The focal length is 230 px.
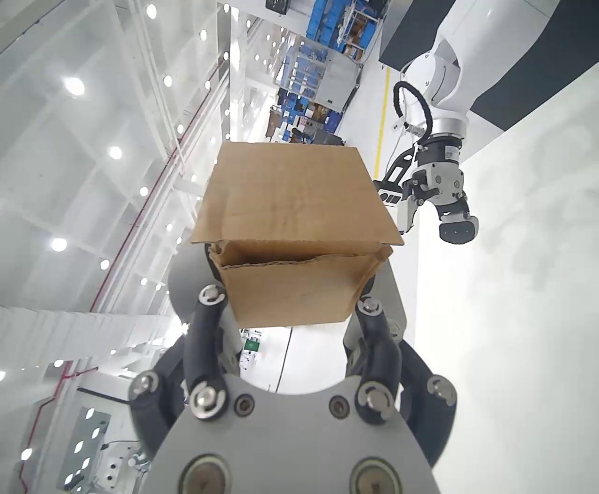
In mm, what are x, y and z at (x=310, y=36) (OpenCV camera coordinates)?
(523, -5914, 5874)

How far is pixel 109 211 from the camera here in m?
4.499

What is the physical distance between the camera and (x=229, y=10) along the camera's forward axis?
5.874 meters

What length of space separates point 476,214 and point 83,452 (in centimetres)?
834.3

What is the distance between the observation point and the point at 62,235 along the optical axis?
3.673m

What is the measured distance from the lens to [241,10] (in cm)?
584.5

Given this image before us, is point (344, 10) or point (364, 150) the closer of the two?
point (364, 150)

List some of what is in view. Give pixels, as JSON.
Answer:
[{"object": "carton", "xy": [289, 223]}]

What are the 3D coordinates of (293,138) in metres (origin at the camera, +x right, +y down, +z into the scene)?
(0.029, -2.504, 5.001)

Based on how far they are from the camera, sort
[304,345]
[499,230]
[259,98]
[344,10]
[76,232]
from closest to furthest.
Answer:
[499,230] < [304,345] < [76,232] < [344,10] < [259,98]

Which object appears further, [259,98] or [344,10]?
[259,98]

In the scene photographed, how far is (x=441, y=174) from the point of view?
313 millimetres

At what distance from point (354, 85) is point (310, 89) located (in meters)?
1.257

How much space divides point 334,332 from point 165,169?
18.901 ft

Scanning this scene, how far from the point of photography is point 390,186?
0.407 metres

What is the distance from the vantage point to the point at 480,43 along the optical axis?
0.249 m

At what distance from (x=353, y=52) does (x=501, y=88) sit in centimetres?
685.2

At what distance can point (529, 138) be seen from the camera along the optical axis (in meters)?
0.418
